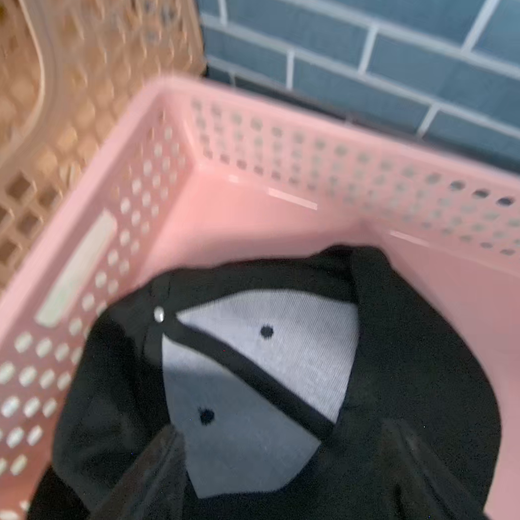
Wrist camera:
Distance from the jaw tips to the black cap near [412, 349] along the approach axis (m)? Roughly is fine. That'd be 0.10 m.
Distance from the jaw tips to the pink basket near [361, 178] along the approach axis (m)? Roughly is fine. That'd be 0.18 m.
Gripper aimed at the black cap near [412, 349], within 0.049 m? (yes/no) No
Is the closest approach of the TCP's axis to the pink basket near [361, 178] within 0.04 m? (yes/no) No
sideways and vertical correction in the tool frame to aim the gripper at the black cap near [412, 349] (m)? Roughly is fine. The gripper should go 0.09 m to the right and 0.06 m down.
